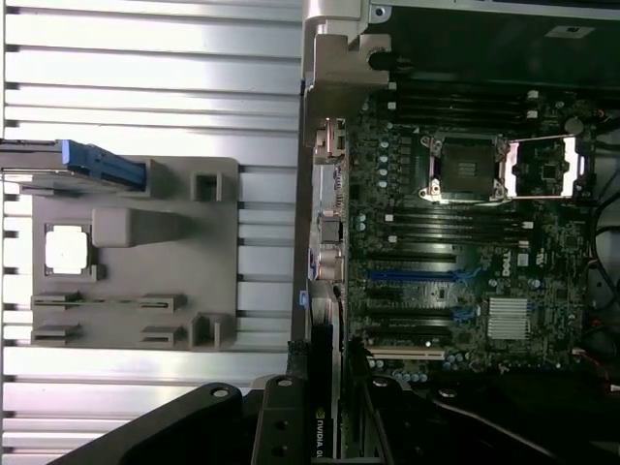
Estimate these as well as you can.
Operator: Find which of the surface at (x=273, y=192) and the card @ (x=328, y=387) lies farther from the camera.
Robot: surface at (x=273, y=192)
Operator: Give me the depth of the surface at (x=186, y=219). (in cm) A rough figure will do. Just the number.
Robot: 41
Operator: what depth is the surface at (x=280, y=221) at
(in cm) A rough figure will do. Just the number.
Robot: 42
Operator: How far off is the surface at (x=28, y=138) from whoever took this picture? (in cm) A rough figure will do. Just the number.
Robot: 41
Operator: Find the distance between the surface at (x=209, y=304) and the camera. (in cm) A rough figure will do. Just the number.
Robot: 42
